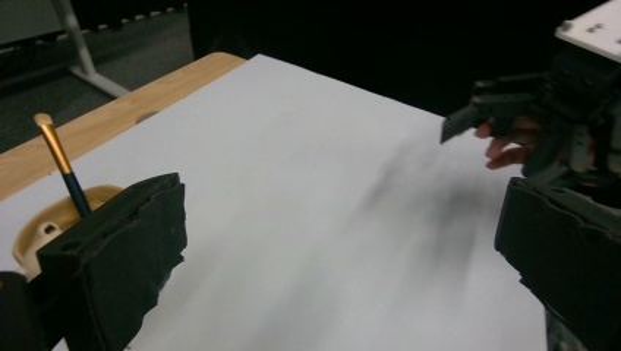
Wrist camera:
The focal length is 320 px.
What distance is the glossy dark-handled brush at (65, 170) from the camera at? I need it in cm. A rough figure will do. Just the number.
21
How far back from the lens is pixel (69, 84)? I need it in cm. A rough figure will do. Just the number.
149
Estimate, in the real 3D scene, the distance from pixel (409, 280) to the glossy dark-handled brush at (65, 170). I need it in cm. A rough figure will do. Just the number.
29
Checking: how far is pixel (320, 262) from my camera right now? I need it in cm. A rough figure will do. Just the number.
30
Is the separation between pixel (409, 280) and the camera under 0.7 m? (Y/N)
Y
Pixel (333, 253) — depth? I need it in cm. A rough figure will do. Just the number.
31
